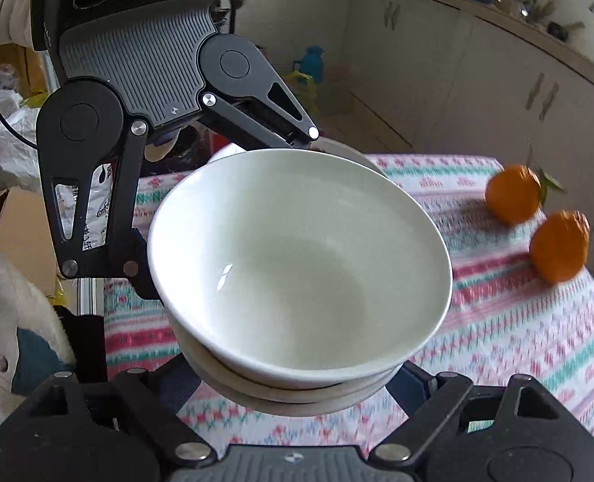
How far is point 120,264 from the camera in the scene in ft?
0.439

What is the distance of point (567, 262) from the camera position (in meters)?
0.297

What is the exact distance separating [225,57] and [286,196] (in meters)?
0.086

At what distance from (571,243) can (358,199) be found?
0.316 meters

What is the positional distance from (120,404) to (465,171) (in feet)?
1.676

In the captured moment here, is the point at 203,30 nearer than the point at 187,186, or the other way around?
the point at 187,186

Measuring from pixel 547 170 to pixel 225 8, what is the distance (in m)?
1.410

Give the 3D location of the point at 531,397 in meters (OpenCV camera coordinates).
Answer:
(0.065, 0.041, 0.069)

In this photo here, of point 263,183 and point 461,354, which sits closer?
point 263,183

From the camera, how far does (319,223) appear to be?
0.155m

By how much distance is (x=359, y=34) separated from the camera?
5.084 ft

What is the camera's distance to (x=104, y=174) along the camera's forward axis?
80.8cm

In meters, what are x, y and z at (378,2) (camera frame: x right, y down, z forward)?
(0.394, -1.183, 1.325)

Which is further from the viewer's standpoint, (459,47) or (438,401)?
(459,47)

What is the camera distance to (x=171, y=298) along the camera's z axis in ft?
0.289

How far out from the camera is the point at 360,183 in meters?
0.145

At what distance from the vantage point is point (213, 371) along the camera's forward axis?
0.090m
